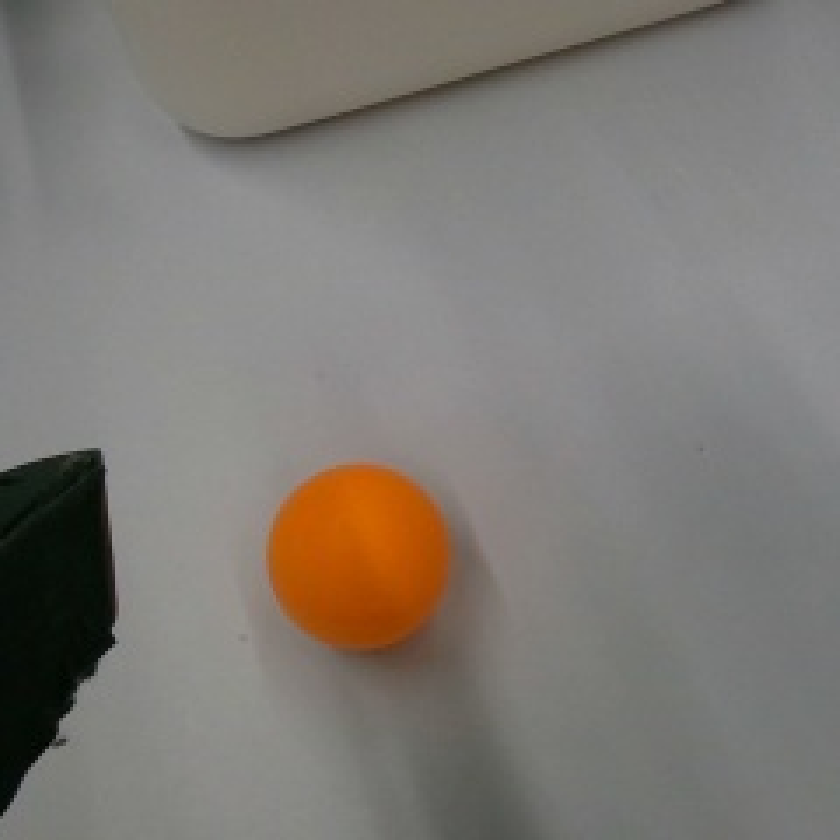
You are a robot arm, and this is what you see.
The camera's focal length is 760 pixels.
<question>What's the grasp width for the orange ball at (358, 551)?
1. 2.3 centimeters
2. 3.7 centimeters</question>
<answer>2</answer>
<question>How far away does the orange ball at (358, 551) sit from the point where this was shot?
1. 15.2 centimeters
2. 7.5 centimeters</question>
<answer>1</answer>
